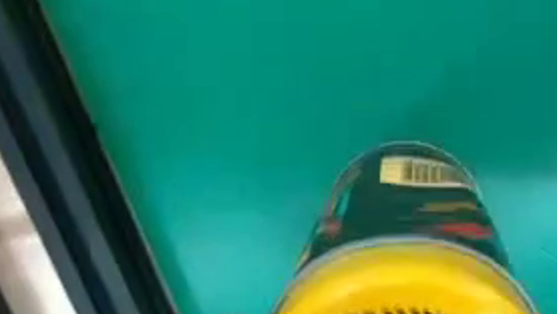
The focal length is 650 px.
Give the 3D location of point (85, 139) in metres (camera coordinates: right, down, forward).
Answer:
(-0.059, -0.005, 0.217)

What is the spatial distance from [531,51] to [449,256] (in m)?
0.113

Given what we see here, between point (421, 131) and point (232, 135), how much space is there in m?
0.059

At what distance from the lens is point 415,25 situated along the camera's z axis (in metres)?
0.194

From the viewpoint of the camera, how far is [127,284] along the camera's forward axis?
0.700ft

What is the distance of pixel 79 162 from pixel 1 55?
1.43 inches

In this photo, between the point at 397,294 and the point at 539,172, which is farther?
the point at 539,172

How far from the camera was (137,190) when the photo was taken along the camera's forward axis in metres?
0.222

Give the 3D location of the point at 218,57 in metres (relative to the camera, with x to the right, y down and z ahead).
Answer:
(-0.017, -0.030, 0.208)

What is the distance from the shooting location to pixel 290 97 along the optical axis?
8.10 inches

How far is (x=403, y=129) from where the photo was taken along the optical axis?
0.658 ft

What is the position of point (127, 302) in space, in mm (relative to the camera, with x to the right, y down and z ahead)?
(-47, 47, 214)

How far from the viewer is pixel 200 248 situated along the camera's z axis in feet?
0.728

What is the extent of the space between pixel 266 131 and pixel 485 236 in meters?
0.104

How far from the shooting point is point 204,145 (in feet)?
0.703

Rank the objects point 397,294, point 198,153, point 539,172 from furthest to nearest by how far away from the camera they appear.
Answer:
point 198,153, point 539,172, point 397,294

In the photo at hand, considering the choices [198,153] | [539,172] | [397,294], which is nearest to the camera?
[397,294]

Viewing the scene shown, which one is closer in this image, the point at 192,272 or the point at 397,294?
the point at 397,294

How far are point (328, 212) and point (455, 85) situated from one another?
7.2 centimetres

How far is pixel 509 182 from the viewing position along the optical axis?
0.197 meters

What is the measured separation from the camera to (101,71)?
21.6 cm

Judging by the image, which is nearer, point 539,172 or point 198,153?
point 539,172

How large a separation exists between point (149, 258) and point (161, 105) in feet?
0.168
